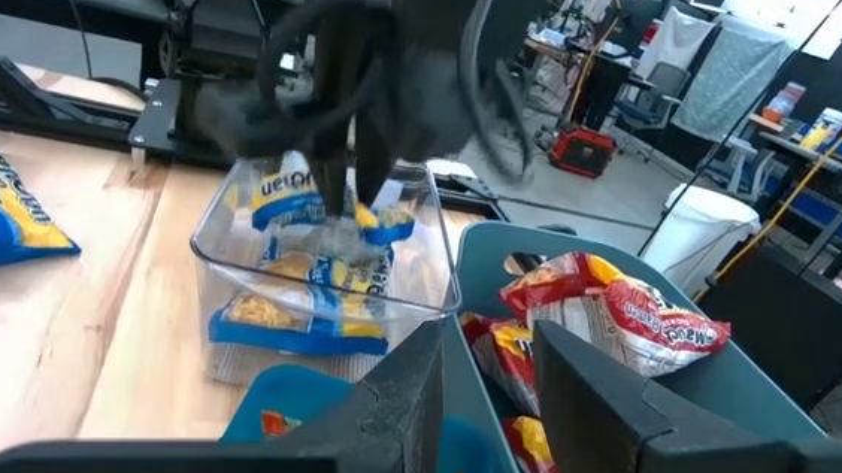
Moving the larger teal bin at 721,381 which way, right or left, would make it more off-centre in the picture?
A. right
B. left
A.
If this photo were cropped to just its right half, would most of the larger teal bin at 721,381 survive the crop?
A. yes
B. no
A.
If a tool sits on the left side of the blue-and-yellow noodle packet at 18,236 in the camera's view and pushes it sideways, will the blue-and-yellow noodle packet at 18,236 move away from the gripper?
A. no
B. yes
A.
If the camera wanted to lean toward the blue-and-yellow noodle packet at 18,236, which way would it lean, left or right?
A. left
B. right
A.
